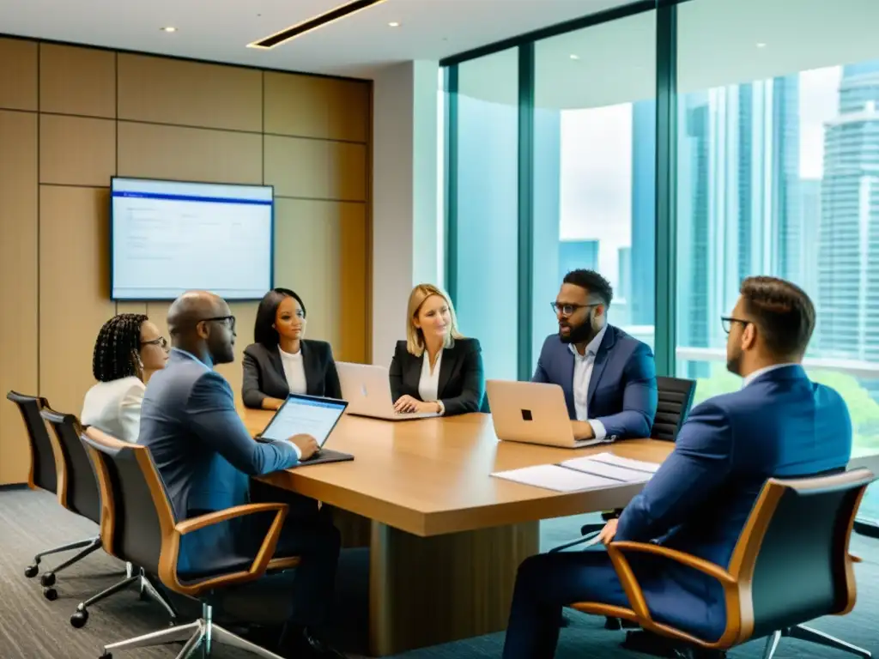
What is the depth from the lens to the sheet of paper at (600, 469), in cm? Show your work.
Edges: (565, 461), (648, 480)
Actual span across the line of sight ≈ 29.9 cm
Span in pixels = sqrt((648 - 565)^2 + (480 - 461)^2) = 85 px
Focal length ≈ 1060 px
Distance from the camera = focal length * actual span / span in pixels = 1060 * 29.9 / 85 = 372.9 cm
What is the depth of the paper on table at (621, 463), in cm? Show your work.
Edges: (592, 454), (657, 469)
Actual span across the line of sight ≈ 24.7 cm
Span in pixels = sqrt((657 - 592)^2 + (469 - 454)^2) = 67 px
Distance from the camera = focal length * actual span / span in pixels = 1060 * 24.7 / 67 = 390.8 cm
